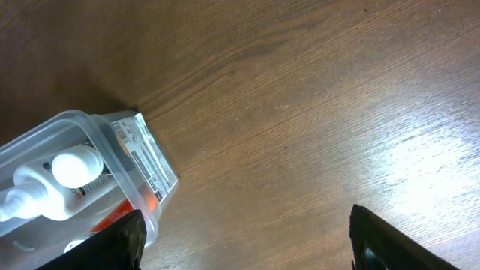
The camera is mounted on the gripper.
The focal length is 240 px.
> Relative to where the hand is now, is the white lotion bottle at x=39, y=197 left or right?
left
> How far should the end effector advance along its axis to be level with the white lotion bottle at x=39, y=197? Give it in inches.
about 3.3 in
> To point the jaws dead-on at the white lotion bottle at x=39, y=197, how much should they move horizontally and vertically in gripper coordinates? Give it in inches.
6.3 in left and 2.2 in down
